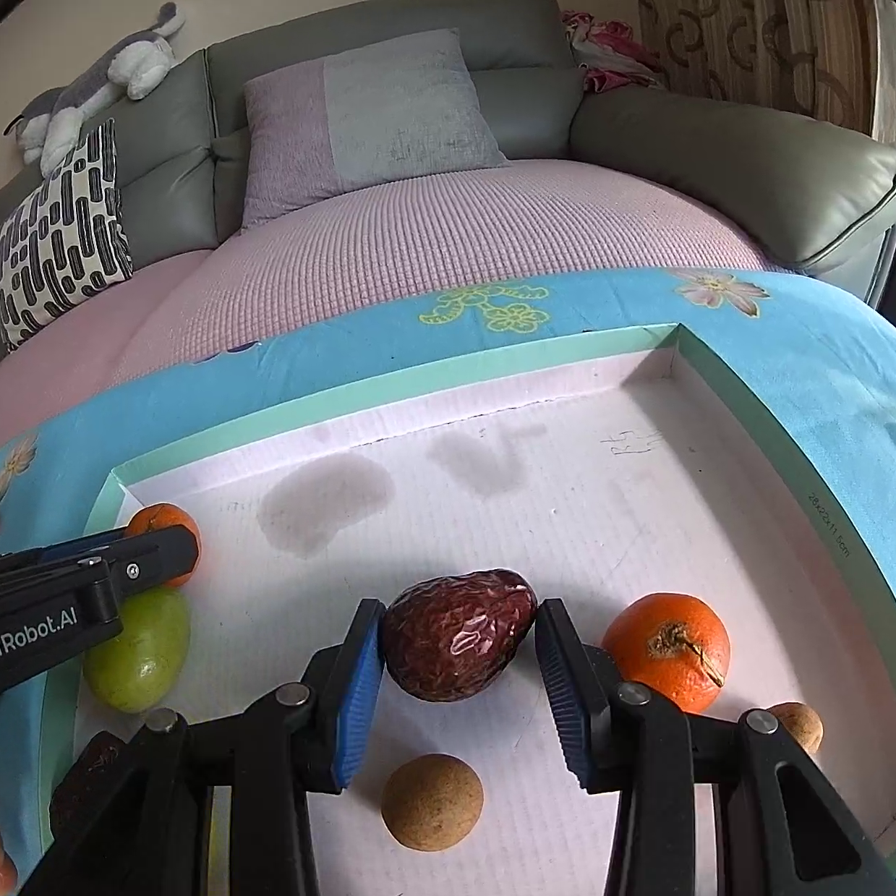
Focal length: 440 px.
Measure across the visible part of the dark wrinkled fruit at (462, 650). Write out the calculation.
Physical size ≈ 3.0 cm
Edges: (451, 576), (470, 696)
Apparent size = √((470 − 451)² + (696 − 576)²) = 121 px
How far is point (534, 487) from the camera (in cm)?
16.1
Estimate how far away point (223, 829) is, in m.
0.094
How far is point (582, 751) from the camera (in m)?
0.068
